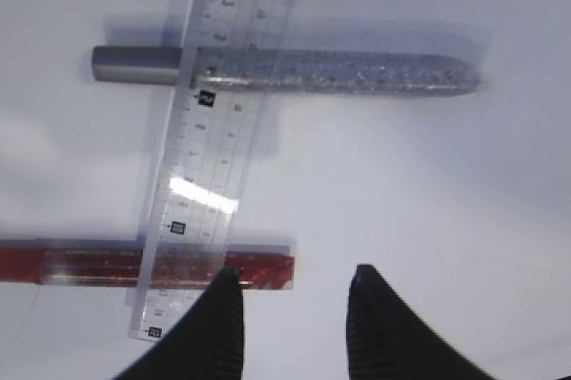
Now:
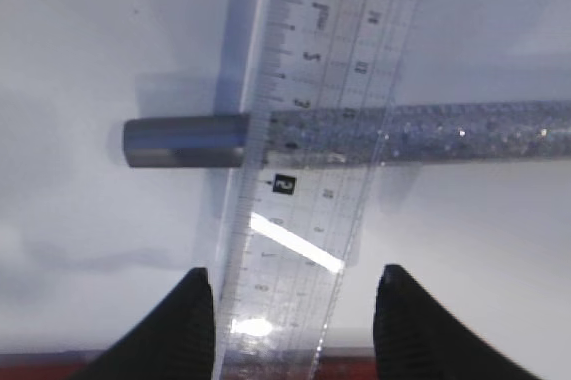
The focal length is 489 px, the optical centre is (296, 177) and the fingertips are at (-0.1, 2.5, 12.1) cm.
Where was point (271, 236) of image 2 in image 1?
[196, 138]
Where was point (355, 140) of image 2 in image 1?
[257, 68]
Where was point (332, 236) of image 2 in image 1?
[240, 141]
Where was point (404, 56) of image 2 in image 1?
[291, 8]
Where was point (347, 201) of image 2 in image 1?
[251, 114]
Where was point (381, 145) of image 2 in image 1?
[276, 74]
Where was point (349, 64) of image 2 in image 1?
[253, 11]
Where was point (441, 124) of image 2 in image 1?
[319, 62]
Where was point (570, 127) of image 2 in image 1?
[404, 69]
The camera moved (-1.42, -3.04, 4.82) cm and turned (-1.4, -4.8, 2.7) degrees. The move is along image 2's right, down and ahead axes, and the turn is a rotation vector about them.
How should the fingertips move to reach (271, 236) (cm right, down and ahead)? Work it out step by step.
Match in image 1: (196, 138)
Lens distortion: small
Without the rotation = (196, 138) rotated by (1.4, 4.8, -2.7) degrees = (236, 130)
Disparity in y = 130 - 236 = -106 px
Pixels from centre = 130 - 177 = -47 px
Depth = (focal length × move down - pixels from centre × move ahead) / disparity = (489 × (-3.04) - (-47) × 4.82) / (-106) = (-1486.56 - (-226.54)) / (-106) = -1260.02 / (-106) = 11.9 cm
Right of the camera = (x - centre x) × depth / focal length = (271 - 296) × 11.9 / 489 = -0.6 cm
Down from the camera = (y - centre y) × depth / focal length = (236 - 177) × 11.9 / 489 = 1.4 cm
From the fingertips = (right, down, depth) - fingertips = (-0.6, 1.4, 11.9) - (-0.1, 2.5, 12.1) = (-0.5, -1.1, -0.2) cm
Would closing now pinch that exact spot? maybe
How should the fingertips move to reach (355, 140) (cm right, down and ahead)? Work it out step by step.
Match in image 1: (257, 68)
Lens distortion: small
Without the rotation = (257, 68) rotated by (1.4, 4.8, -2.7) degrees = (293, 57)
Disparity in y = 57 - 140 = -83 px
Pixels from centre = 57 - 177 = -120 px
Depth = (focal length × move down - pixels from centre × move ahead) / disparity = (489 × (-3.04) - (-120) × 4.82) / (-83) = (-1486.56 - (-578.4)) / (-83) = -908.16 / (-83) = 10.9 cm
Right of the camera = (x - centre x) × depth / focal length = (355 - 296) × 10.9 / 489 = 1.3 cm
Down from the camera = (y - centre y) × depth / focal length = (140 - 177) × 10.9 / 489 = -0.8 cm
From the fingertips = (right, down, depth) - fingertips = (1.3, -0.8, 10.9) - (-0.1, 2.5, 12.1) = (1.4, -3.3, -1.2) cm
Would closing now pinch that exact spot? no
